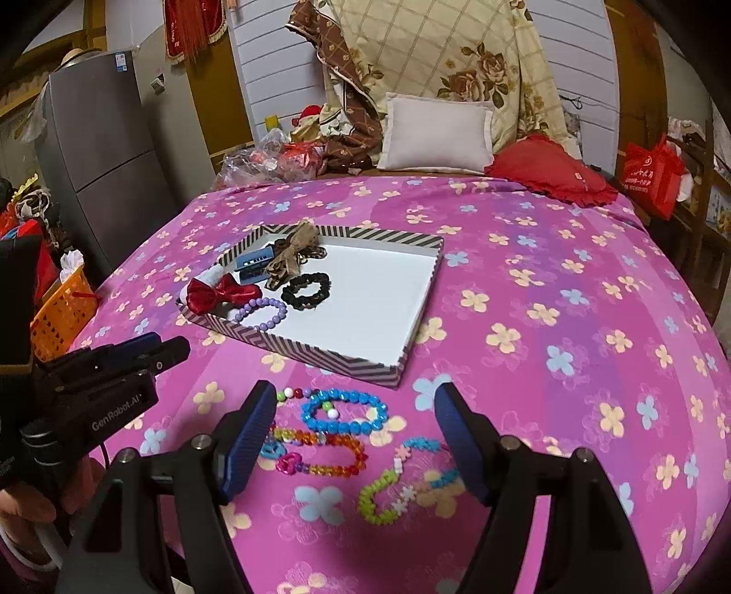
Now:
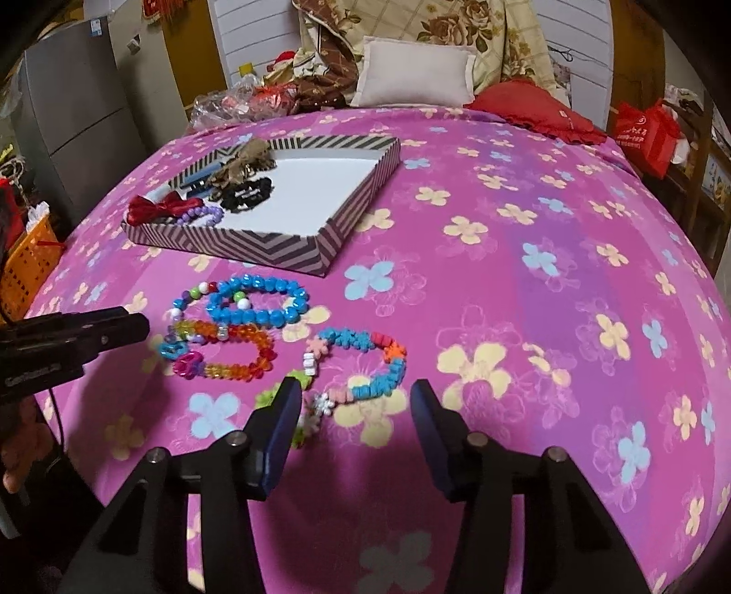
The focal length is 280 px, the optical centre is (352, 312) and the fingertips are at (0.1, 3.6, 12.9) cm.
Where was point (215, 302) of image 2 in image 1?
[308, 412]
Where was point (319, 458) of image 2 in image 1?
[406, 528]
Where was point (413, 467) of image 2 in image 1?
[469, 528]
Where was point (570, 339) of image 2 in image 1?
[578, 428]
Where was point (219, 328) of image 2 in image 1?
[318, 437]
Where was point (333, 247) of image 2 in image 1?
[403, 364]
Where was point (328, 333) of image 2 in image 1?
[409, 442]
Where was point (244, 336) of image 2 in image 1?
[340, 443]
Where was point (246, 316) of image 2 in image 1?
[342, 427]
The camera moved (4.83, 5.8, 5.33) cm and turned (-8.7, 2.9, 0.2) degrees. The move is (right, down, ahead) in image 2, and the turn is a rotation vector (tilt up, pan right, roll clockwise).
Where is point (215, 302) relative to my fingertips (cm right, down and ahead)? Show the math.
In image 1: (308, 412)
Lens distortion: too large to triangulate
Depth ≈ 18.4 cm
Right of the camera ≈ -9.9 cm
Down from the camera ≈ -0.7 cm
From the fingertips = (right, down, depth) - fingertips = (-9.9, -0.7, 18.4) - (0.1, 3.6, 12.9) = (-10.0, -4.3, 5.5) cm
Between the fingers? no
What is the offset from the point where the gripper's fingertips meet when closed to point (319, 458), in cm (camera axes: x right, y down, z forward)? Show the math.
In image 1: (406, 528)
Lens distortion: too large to triangulate
Depth ≈ 12.5 cm
Right of the camera ≈ -1.7 cm
Down from the camera ≈ 7.2 cm
From the fingertips = (right, down, depth) - fingertips = (-1.7, 7.2, 12.5) - (0.1, 3.6, 12.9) = (-1.8, 3.6, -0.4) cm
Between the fingers? no
